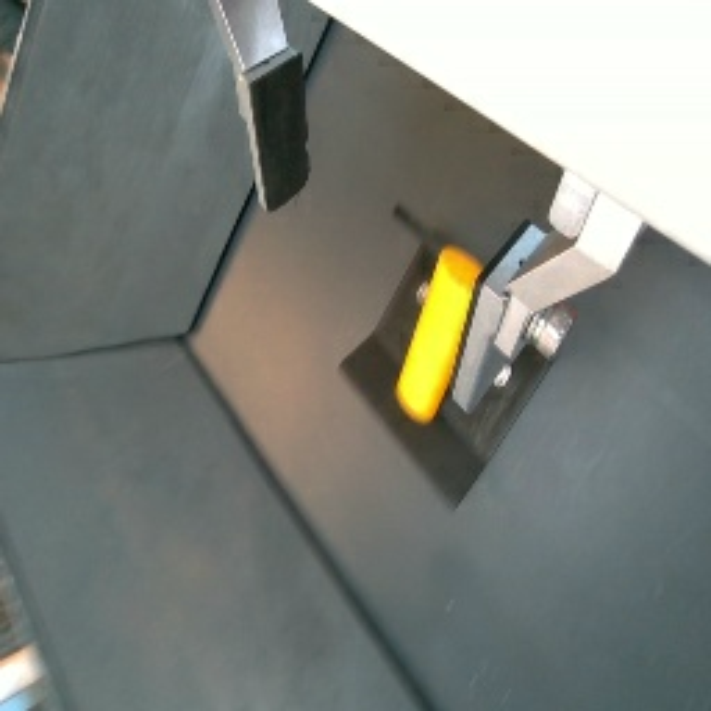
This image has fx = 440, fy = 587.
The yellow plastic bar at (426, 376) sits 30.1 centimetres from the camera.
